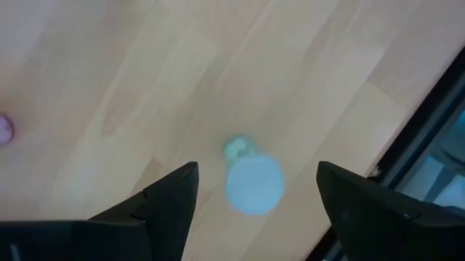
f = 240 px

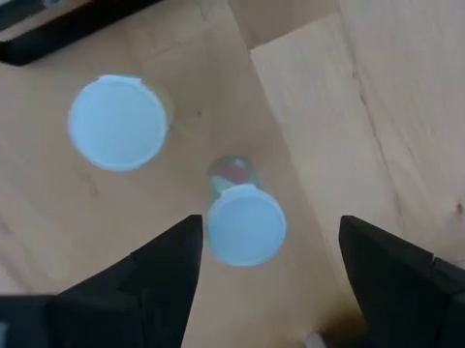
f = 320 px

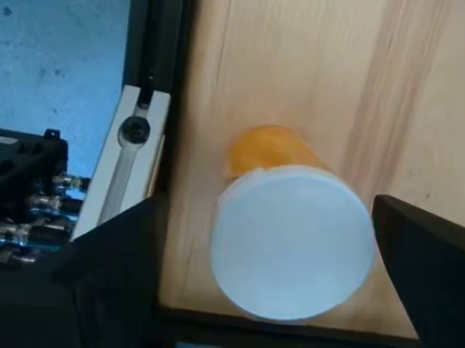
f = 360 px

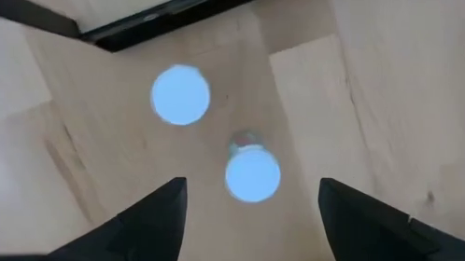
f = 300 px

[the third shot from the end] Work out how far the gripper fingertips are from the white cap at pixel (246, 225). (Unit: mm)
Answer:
15
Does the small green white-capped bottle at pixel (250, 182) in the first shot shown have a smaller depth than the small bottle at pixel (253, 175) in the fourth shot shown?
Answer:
Yes.
